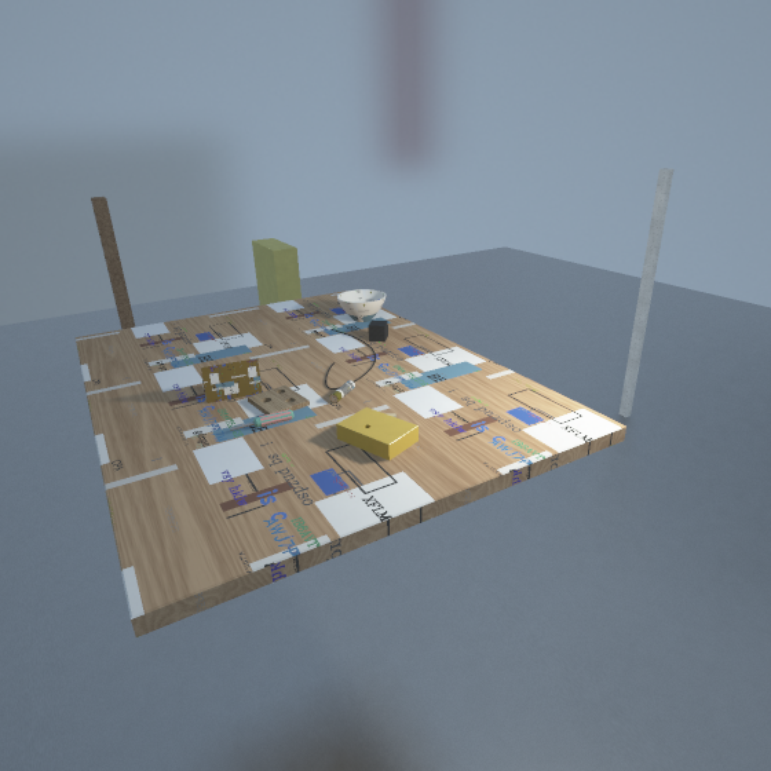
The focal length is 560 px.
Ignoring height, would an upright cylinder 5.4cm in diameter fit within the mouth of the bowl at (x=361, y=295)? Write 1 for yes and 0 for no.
1
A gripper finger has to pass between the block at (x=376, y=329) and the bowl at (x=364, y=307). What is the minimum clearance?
7.1cm
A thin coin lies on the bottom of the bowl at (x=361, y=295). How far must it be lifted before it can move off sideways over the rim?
5.6cm
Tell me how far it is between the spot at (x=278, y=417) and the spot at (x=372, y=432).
18.2cm
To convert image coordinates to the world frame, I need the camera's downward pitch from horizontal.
25°
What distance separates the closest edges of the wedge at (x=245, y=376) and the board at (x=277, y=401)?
1.6cm
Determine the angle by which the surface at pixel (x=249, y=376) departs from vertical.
0°
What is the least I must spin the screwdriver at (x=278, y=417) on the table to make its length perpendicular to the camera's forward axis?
27°
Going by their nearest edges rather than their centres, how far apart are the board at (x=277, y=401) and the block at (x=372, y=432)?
12.3cm
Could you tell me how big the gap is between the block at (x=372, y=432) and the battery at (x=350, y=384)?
8.6cm
